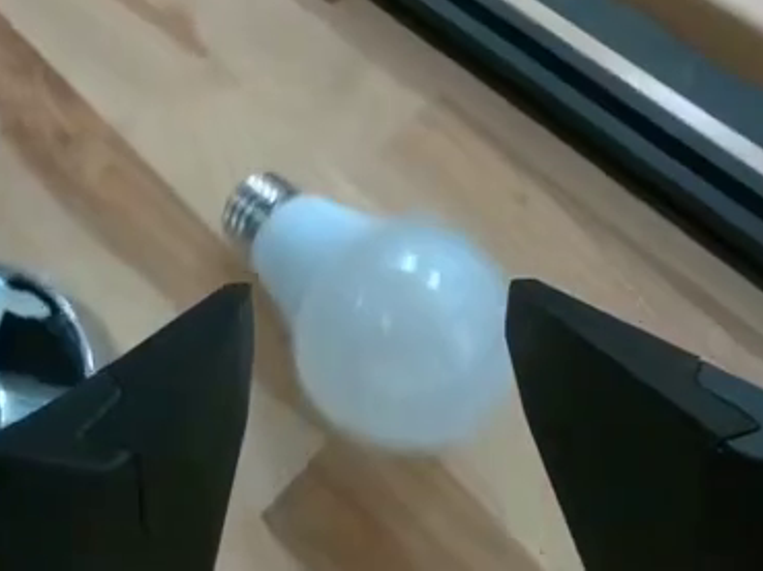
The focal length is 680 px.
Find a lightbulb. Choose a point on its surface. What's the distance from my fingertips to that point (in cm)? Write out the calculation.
Where the fingertips would meet: at (403, 310), depth ≈ 10.9 cm
Lightbulb: at (385, 288), depth ≈ 16.9 cm
Forward = object depth − fingertip depth = 16.9 − 10.9 = 6.0 cm
Right of the fingertips ≈ 0.1 cm
Down from the fingertips ≈ 0.5 cm
Total distance = √(forward² + right² + down²) = √(6.0² + 0.1² + 0.5²) = 6.0 cm
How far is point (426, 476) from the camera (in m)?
0.189
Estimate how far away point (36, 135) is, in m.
0.248
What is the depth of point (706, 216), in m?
0.200
